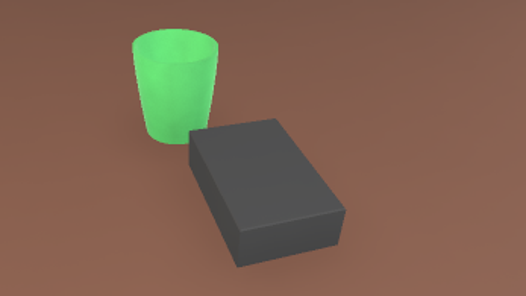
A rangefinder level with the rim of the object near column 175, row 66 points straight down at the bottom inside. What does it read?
Roughly 2.5 inches.
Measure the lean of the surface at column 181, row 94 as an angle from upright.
Roughly 6°.
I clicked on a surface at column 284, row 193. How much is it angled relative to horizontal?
Roughly 0°.
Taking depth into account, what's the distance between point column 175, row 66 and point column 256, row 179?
Roughly 3.6 inches.
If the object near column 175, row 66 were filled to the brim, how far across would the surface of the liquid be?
Roughly 2.1 inches.
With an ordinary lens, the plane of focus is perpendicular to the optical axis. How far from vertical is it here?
Roughly 34°.
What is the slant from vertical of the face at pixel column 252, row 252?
Roughly 0°.
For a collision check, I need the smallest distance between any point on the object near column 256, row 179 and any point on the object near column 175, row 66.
Roughly 0.9 inches.
